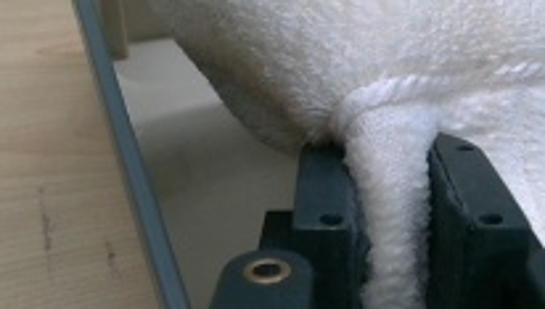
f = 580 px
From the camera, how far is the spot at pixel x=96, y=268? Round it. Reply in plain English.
9 inches.

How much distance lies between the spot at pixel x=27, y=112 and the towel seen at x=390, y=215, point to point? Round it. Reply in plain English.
About 9 inches, straight-line.

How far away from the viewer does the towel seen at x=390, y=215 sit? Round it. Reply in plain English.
That's 4 inches.

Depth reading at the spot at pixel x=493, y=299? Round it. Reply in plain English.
Roughly 3 inches from the viewpoint.

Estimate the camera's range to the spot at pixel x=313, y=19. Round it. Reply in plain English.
Looks like 4 inches.

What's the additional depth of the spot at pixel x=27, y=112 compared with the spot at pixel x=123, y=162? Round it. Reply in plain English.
5 inches behind.

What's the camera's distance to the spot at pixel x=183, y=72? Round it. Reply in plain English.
It's 11 inches away.

